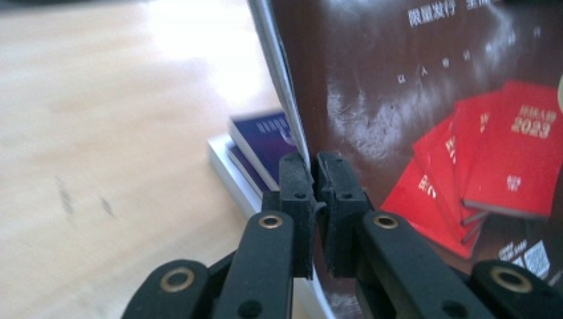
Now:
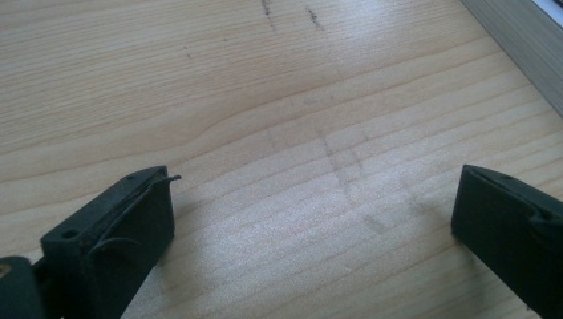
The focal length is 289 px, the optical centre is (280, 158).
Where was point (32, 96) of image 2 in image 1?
out of view
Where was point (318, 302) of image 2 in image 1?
out of view
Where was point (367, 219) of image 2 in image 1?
out of view
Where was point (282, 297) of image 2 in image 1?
out of view
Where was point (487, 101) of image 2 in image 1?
[226, 251]
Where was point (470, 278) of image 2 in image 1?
out of view
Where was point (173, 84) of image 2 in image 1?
out of view
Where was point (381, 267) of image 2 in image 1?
out of view
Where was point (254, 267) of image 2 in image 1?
out of view
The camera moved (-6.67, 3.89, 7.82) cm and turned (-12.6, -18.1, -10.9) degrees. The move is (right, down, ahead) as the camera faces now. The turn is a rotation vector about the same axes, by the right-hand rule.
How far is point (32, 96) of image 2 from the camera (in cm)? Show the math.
Match in image 1: out of view, so can't triangulate
Depth ≈ 12.2 cm
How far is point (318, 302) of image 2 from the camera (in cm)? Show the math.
Match in image 1: out of view, so can't triangulate
Depth ≈ 8.7 cm
